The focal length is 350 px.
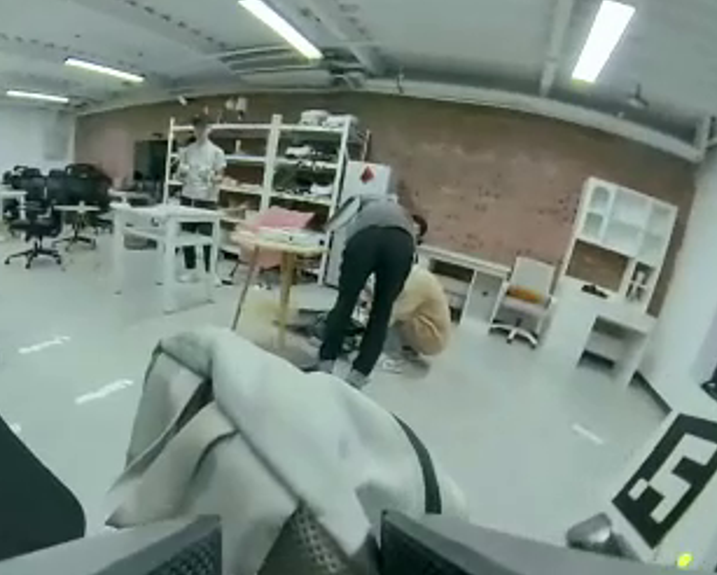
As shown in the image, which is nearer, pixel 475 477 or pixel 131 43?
pixel 475 477

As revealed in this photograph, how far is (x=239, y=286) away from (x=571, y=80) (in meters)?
4.077

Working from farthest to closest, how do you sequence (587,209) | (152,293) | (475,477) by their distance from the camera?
(587,209), (152,293), (475,477)

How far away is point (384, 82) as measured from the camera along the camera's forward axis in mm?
4080

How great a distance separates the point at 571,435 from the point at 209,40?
5.525 metres

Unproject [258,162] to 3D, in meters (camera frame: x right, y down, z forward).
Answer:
(-1.280, -1.686, 4.505)

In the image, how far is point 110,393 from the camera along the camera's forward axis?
1409 mm

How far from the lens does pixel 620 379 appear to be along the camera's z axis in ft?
10.717

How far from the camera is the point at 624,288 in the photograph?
11.609 ft

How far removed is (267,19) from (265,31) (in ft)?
3.992

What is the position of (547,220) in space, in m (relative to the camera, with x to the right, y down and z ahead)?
(2.158, -0.792, 3.942)

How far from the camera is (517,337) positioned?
12.825 ft

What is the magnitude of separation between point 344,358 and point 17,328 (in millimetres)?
2277

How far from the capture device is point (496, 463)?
1.601 m

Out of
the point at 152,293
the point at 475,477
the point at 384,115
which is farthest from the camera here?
the point at 384,115

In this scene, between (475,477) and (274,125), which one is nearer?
(475,477)

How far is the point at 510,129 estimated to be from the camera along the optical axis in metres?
3.931

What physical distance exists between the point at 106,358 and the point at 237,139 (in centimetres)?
395.1

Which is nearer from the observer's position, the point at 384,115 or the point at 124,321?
the point at 124,321

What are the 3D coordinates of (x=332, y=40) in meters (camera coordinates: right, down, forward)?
(-0.205, -2.829, 3.733)

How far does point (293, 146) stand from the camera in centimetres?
443.2

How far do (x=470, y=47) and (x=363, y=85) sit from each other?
1374mm

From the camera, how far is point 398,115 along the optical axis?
4346 millimetres
